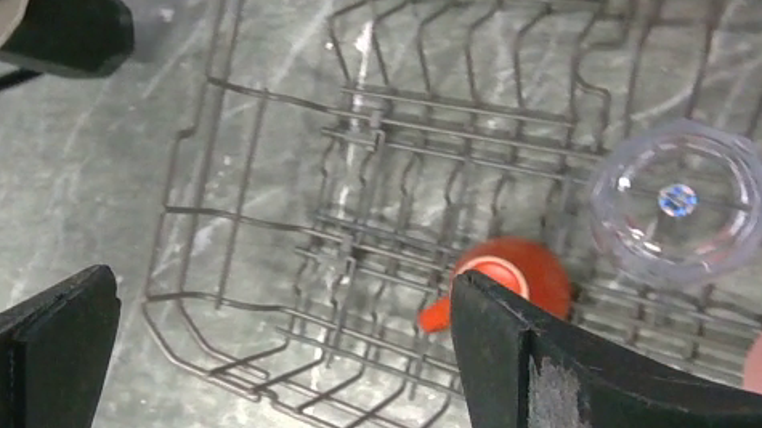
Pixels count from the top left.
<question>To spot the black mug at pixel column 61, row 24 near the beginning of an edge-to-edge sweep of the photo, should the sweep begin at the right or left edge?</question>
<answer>Left.</answer>
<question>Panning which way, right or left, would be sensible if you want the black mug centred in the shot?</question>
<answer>Left.</answer>
